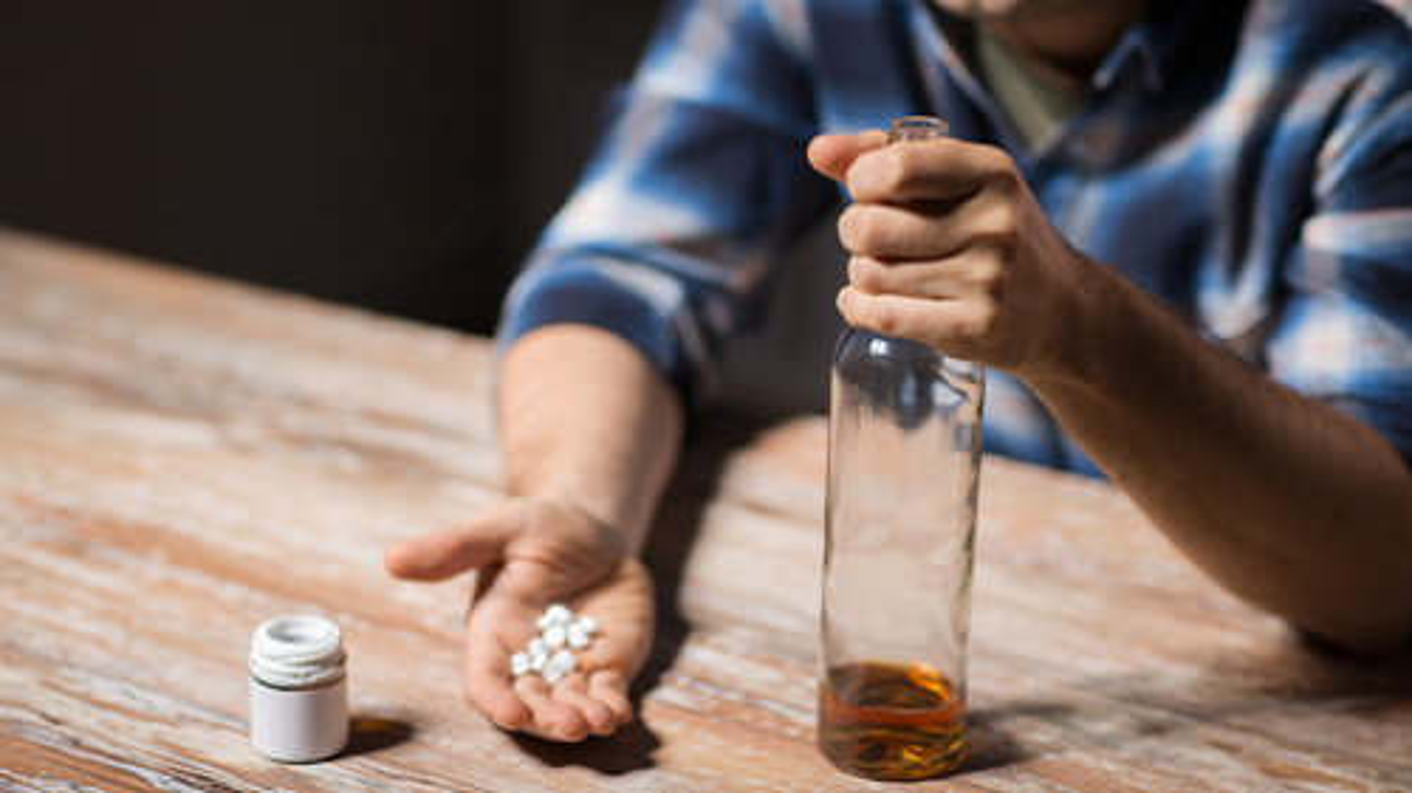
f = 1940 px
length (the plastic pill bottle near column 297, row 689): 6.4 cm
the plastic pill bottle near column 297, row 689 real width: 4.2 cm
